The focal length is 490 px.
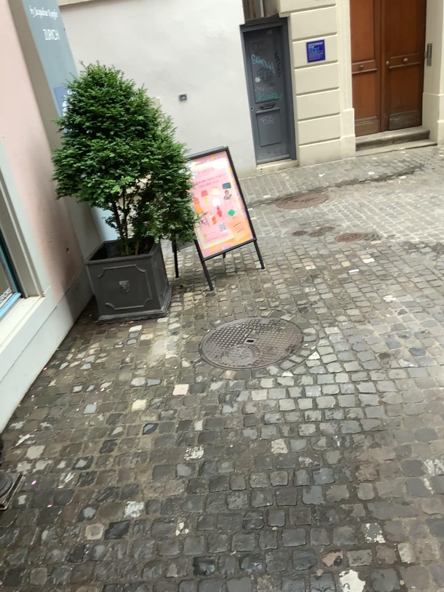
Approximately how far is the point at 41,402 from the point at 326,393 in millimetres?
1750

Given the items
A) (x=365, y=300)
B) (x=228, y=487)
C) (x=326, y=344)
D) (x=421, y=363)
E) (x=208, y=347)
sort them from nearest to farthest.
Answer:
(x=228, y=487), (x=421, y=363), (x=326, y=344), (x=208, y=347), (x=365, y=300)

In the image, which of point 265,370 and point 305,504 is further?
point 265,370

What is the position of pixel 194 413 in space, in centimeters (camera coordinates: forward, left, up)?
(276, 15, -70)

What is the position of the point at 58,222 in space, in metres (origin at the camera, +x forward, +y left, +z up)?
(3.93, 1.30, 0.54)

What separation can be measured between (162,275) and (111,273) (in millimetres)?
420

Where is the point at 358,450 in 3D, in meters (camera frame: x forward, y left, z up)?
(2.33, -0.65, -0.77)

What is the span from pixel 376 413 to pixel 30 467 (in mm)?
1819

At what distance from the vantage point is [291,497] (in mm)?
2154

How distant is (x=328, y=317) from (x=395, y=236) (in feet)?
5.84

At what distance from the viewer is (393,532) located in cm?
193

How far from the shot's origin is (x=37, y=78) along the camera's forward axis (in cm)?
372

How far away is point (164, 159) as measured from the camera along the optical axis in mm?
3723

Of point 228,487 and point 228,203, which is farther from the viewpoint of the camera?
point 228,203

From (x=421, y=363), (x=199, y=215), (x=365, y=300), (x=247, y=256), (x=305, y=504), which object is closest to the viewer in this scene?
(x=305, y=504)

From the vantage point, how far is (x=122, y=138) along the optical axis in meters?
3.47

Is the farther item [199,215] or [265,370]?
[199,215]

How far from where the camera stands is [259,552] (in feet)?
6.37

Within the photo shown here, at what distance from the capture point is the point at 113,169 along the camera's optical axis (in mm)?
3559

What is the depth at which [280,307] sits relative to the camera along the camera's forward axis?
3.79 m

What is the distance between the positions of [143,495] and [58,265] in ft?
7.09

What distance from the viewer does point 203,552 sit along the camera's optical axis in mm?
1980

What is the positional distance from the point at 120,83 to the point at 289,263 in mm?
2129
